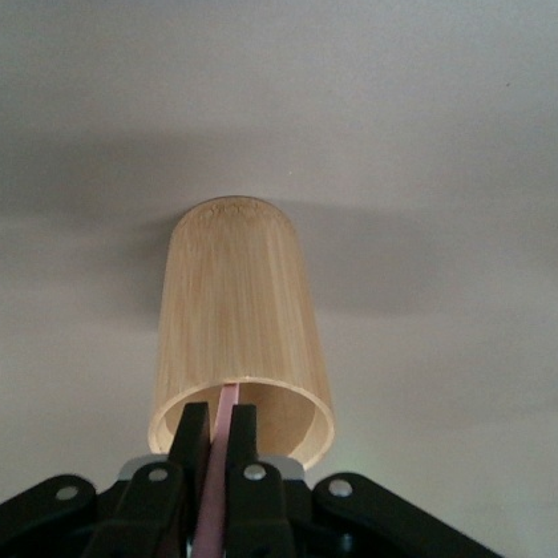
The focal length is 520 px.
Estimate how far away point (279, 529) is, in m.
0.090
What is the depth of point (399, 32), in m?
0.239
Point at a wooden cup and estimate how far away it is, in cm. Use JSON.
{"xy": [238, 324], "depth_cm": 21.5}
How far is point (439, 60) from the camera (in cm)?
24.7
